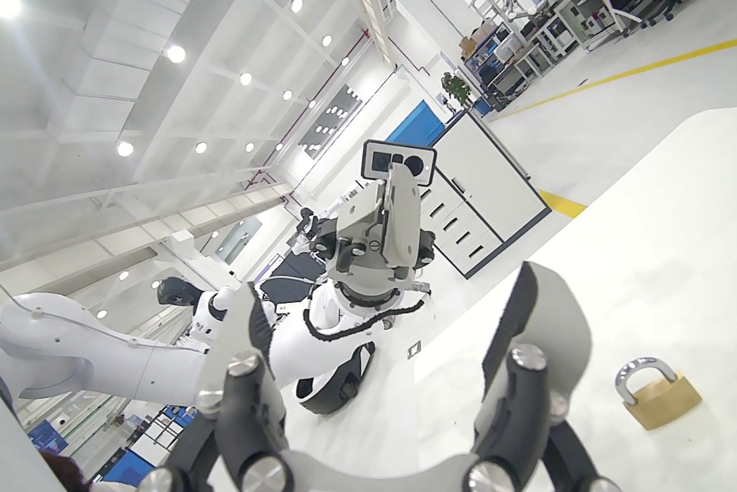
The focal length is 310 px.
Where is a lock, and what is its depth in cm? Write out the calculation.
Position in the image: (664, 400)
Edges: (629, 411), (676, 372)
Size in the image = sqrt((676 - 629)^2 + (411 - 372)^2) = 61 px
Physical size: about 4.2 cm
Depth = focal length * physical size / size in the image = 310 * 4.2 / 61 = 21.3 cm
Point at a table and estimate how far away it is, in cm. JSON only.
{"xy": [691, 220], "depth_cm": 31.0}
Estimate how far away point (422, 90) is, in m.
5.403
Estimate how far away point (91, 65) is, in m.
2.586
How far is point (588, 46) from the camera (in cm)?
438.0
